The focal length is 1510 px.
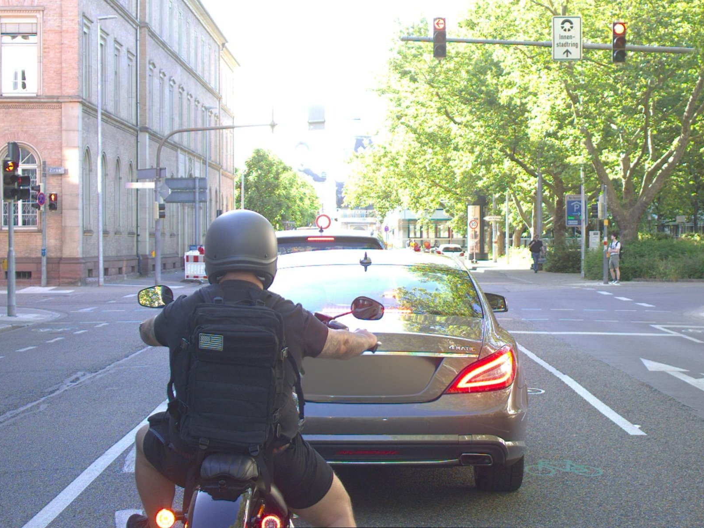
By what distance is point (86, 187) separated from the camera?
1906 inches

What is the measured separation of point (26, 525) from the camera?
823 centimetres

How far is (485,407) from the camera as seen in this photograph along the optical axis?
8003 mm

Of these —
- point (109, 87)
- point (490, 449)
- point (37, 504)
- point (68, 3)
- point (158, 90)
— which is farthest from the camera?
point (158, 90)

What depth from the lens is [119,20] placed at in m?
53.5

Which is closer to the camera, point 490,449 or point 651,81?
point 490,449

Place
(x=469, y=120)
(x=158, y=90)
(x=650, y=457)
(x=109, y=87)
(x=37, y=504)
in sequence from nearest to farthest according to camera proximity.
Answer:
(x=37, y=504), (x=650, y=457), (x=109, y=87), (x=158, y=90), (x=469, y=120)

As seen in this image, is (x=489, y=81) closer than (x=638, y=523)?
No

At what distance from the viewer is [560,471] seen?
993 centimetres

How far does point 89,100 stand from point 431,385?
137 feet

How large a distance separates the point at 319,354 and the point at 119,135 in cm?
4926

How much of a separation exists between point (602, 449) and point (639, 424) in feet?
5.22

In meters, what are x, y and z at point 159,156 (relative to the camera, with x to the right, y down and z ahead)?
(-7.75, -4.30, 60.87)

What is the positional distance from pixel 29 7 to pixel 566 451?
4045cm

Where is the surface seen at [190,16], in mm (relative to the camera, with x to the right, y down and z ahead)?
(-7617, -11596, 71106)

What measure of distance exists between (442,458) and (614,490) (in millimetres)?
1798

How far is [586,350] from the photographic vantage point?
20.9 m

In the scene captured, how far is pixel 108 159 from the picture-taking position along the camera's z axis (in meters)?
51.5

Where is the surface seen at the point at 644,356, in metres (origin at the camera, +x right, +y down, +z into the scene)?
(3.88, 1.22, 19.97)

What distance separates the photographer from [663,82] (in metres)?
58.5

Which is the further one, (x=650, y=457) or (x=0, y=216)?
(x=0, y=216)

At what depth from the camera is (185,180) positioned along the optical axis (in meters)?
64.9

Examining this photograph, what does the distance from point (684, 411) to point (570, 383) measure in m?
2.41
